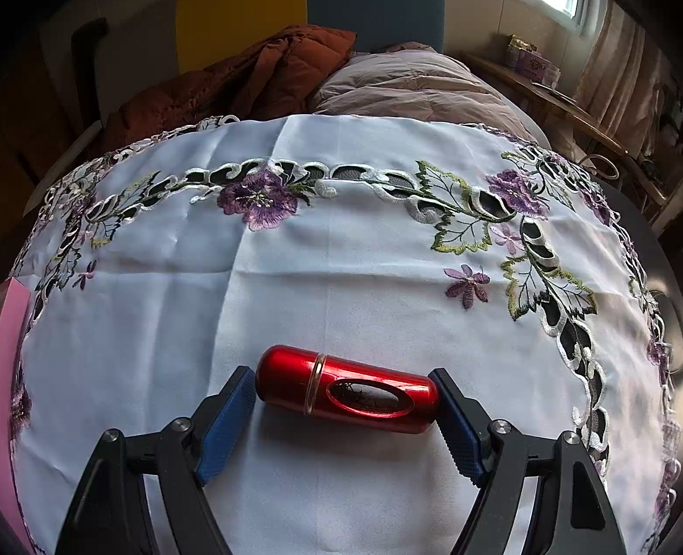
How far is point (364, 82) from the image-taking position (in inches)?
13.78

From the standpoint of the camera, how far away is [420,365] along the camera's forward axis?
0.12 m

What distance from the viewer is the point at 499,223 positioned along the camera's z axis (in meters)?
0.17

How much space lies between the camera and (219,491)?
0.262ft

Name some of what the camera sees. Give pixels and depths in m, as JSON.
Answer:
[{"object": "rust blanket", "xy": [237, 86], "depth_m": 0.369}, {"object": "embroidered tablecloth", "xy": [342, 254], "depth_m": 0.148}, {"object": "red metal capsule", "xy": [348, 394], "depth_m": 0.094}]

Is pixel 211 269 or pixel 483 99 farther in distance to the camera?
pixel 483 99

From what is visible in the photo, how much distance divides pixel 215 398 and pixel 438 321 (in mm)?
108

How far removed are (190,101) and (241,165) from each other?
1.216 feet

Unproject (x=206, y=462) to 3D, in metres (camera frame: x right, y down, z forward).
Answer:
(-0.038, 0.051, 0.055)

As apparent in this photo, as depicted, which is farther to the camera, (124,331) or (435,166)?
(435,166)

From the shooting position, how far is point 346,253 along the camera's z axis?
149mm

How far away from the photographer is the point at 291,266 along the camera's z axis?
0.14 metres

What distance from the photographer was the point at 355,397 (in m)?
0.09

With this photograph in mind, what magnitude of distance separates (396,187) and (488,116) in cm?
27.5

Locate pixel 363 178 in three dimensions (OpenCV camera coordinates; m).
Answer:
(0.016, -0.072, 0.184)

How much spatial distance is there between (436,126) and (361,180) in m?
0.14

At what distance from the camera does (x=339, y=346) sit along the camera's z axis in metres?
0.12

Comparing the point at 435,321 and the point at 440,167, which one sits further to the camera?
the point at 440,167
